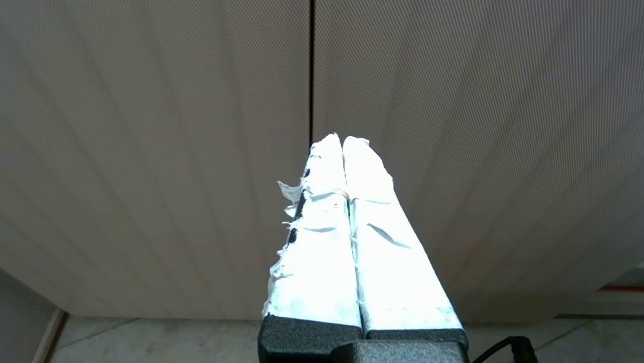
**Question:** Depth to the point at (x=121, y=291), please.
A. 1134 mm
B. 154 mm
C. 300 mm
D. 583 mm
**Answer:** D

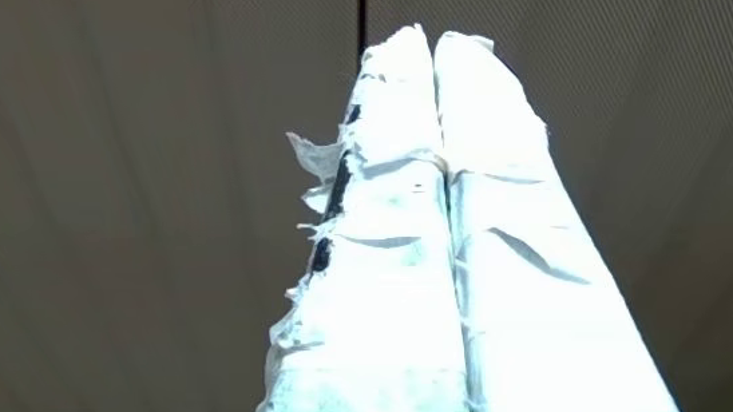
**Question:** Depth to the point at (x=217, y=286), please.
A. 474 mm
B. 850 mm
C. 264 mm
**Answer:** A

